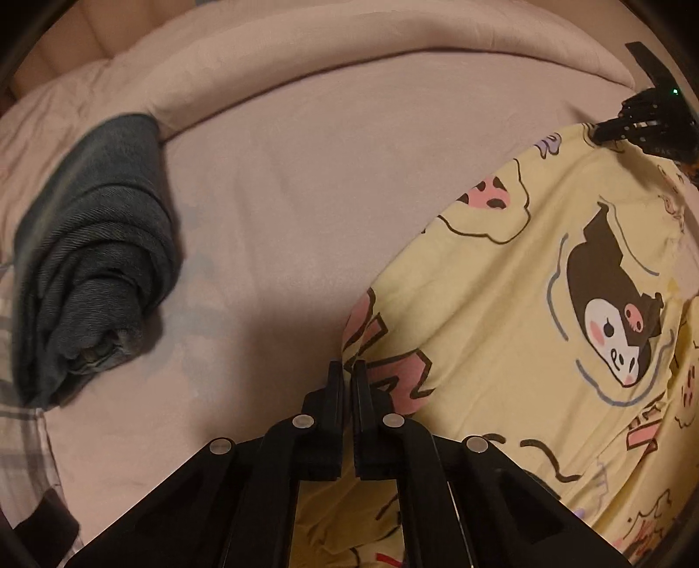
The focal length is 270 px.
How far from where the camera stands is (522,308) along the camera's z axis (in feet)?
0.445

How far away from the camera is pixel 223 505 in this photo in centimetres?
4.7

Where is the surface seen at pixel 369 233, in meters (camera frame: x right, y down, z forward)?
(0.013, -0.039, 0.164)

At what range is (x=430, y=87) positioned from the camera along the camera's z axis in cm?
21.8

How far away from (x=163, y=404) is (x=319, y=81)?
0.350 metres

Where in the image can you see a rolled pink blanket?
(305, 57)

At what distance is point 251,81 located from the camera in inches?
8.60

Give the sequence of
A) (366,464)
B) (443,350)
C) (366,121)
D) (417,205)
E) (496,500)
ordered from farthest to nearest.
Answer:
1. (366,121)
2. (417,205)
3. (443,350)
4. (366,464)
5. (496,500)

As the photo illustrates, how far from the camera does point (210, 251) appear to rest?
0.173 m

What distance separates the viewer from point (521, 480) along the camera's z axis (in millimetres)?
48

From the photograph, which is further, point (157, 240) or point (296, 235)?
point (296, 235)

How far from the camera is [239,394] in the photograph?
0.455ft

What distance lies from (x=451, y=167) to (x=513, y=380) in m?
0.155

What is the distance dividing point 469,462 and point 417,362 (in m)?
0.072

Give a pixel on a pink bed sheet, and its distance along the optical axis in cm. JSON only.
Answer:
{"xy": [284, 196], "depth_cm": 18.1}

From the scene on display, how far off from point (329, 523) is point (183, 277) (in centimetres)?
18.6

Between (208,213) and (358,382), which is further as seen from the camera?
(208,213)

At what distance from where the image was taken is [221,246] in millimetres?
173

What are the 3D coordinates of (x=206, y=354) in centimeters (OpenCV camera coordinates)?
(-8.8, 3.6, 14.8)
